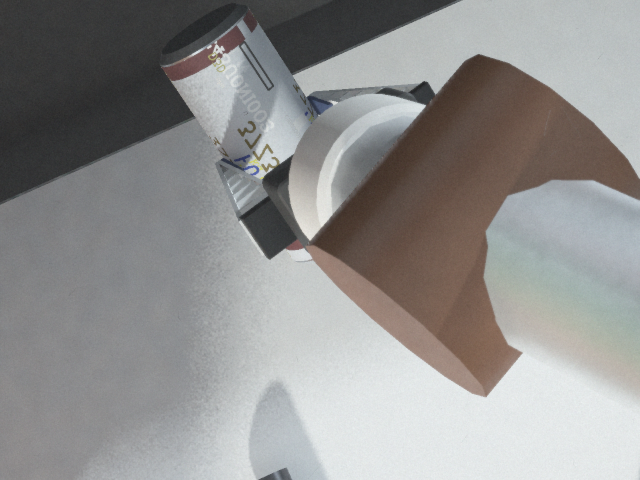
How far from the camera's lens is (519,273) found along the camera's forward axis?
533 millimetres

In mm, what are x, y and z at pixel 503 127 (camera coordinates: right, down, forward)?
(63, -38, 550)

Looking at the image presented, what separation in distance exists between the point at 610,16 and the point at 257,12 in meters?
0.218

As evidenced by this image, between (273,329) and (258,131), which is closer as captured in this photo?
(258,131)

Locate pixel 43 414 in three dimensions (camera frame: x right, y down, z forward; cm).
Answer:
(-16.3, 10.3, 95.1)

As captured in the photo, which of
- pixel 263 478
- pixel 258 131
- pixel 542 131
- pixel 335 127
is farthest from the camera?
pixel 263 478

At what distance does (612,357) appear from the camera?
1.676 ft

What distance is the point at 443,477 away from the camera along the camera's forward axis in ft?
3.094

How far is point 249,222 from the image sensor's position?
0.705 meters

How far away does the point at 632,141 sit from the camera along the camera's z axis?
97.7 centimetres

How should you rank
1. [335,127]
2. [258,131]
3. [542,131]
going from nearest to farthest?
[542,131] → [335,127] → [258,131]

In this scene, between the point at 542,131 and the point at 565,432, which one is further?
the point at 565,432

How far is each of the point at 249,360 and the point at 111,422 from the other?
0.089m

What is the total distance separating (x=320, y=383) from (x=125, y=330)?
121 millimetres

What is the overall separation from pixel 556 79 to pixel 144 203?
0.861ft

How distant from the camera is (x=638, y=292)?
0.504m

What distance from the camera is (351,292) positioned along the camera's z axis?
1.963 feet

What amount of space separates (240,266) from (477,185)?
434mm

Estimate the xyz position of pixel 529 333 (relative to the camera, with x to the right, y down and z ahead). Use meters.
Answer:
(0.070, 0.031, 0.536)

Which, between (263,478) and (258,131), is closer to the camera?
(258,131)

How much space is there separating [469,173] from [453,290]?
0.134ft

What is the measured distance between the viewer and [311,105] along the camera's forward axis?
2.721 ft

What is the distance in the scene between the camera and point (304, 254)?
83.5 cm
